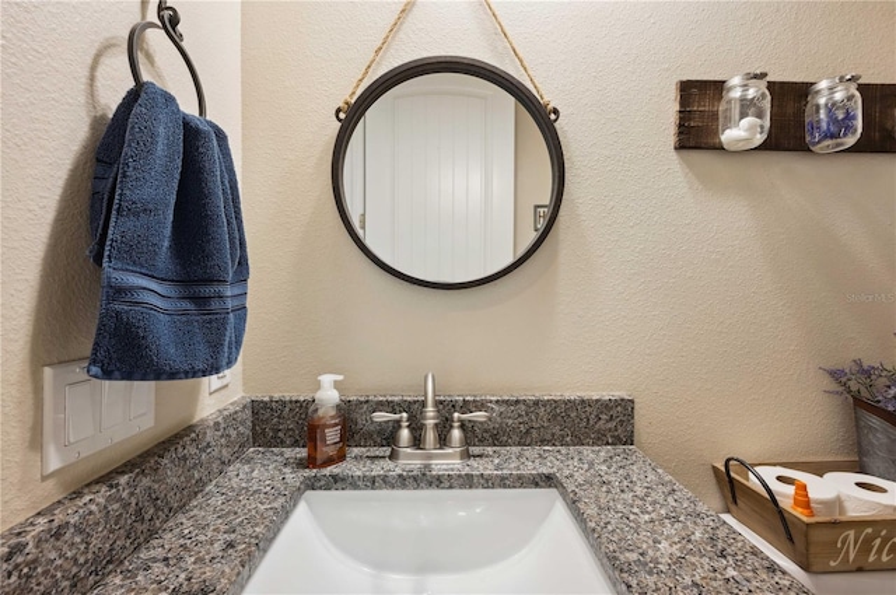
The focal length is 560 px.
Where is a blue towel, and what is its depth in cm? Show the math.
Position in the image: (165, 245)
Endpoints: (160, 88), (171, 377)
Apparent size = sqrt((171 - 160)^2 + (377 - 88)^2) = 289 px
True size: about 33.3 cm
Distance = focal length * true size / apparent size = 560 * 33.3 / 289 = 64.5 cm
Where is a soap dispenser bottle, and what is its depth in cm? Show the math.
Position in the image: (326, 426)
Endpoints: (325, 466), (329, 374)
Apparent size = sqrt((329 - 325)^2 + (466 - 374)^2) = 92 px
True size: about 15.5 cm
Distance = focal length * true size / apparent size = 560 * 15.5 / 92 = 94.3 cm
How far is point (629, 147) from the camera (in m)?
1.065
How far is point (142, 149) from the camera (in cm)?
62.3
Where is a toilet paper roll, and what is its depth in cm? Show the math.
Position in the image: (786, 489)
Endpoints: (751, 475), (839, 503)
Apparent size = sqrt((839 - 751)^2 + (503 - 475)^2) = 92 px
True size: about 14.9 cm
Distance = focal length * true size / apparent size = 560 * 14.9 / 92 = 90.7 cm
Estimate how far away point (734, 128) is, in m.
1.021
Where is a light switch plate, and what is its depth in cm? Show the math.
Position in the image: (90, 413)
Endpoints: (44, 427), (154, 392)
Apparent size = sqrt((154 - 44)^2 + (427 - 392)^2) = 115 px
True size: about 13.2 cm
Distance = focal length * true size / apparent size = 560 * 13.2 / 115 = 64.3 cm
